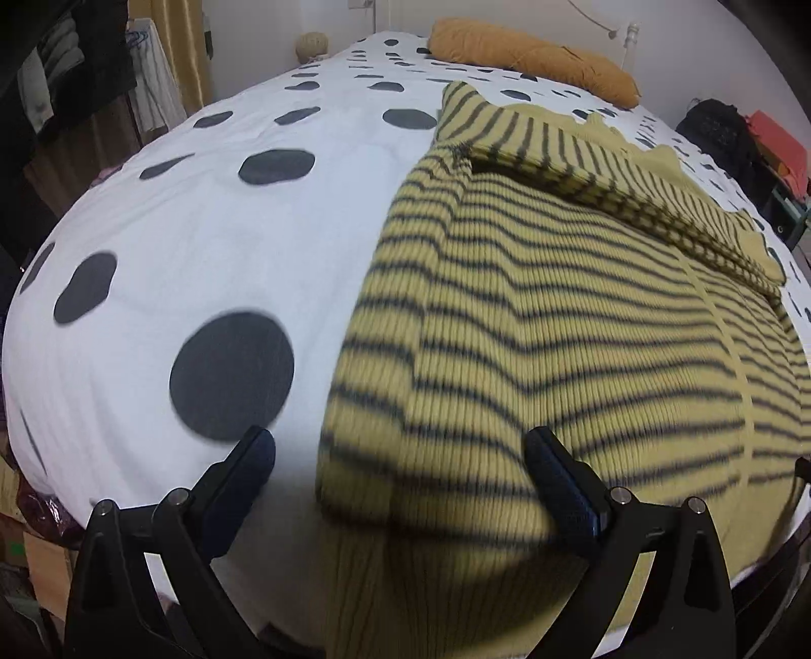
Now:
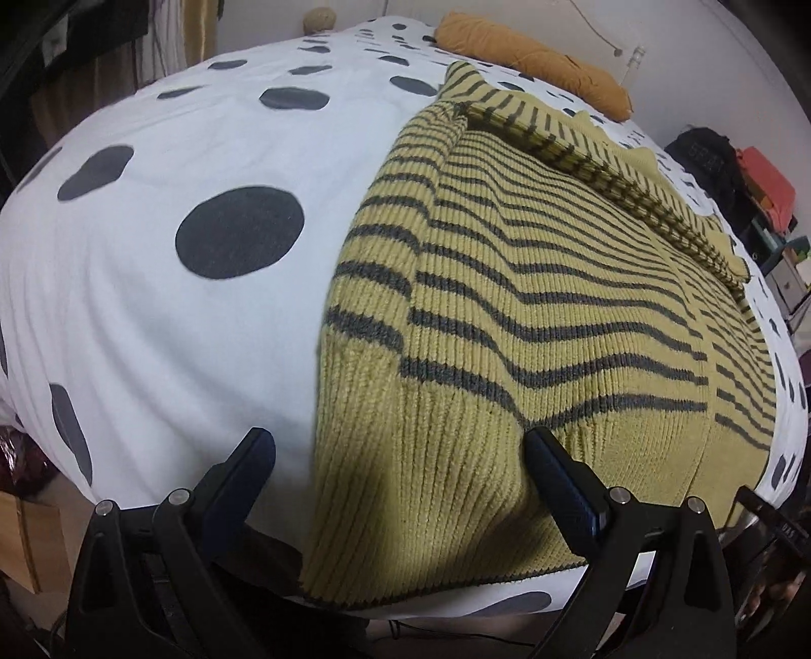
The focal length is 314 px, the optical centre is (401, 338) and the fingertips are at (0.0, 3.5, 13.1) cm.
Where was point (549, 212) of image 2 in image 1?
[569, 268]
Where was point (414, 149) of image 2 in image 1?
[410, 223]
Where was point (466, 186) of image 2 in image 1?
[471, 257]
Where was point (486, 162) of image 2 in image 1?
[494, 220]
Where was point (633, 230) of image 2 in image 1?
[666, 266]
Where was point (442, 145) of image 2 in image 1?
[441, 209]
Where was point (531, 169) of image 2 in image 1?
[547, 214]
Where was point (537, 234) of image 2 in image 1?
[553, 300]
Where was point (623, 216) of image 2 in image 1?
[654, 248]
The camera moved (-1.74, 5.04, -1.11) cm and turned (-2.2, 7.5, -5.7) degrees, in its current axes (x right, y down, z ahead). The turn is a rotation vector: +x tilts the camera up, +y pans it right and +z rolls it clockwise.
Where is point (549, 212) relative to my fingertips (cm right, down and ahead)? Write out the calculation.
Same point in image 1: (569, 268)
Lens distortion: too large to triangulate
Depth: about 17.0 cm
Right of the camera: about 9.3 cm
Down from the camera: about -7.9 cm
From the fingertips = (right, down, depth) - fingertips = (9.3, -7.9, 17.0) - (0.0, 3.5, 13.1) = (9.3, -11.4, 3.9) cm
Between the fingers? no
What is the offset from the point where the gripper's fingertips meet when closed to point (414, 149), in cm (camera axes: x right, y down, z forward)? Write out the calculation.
Same point in image 1: (410, 223)
Lens distortion: too large to triangulate
Depth: about 14.7 cm
Right of the camera: about 0.7 cm
Down from the camera: about -10.2 cm
From the fingertips = (right, down, depth) - fingertips = (0.7, -10.2, 14.7) - (0.0, 3.5, 13.1) = (0.7, -13.7, 1.6) cm
Between the fingers? no
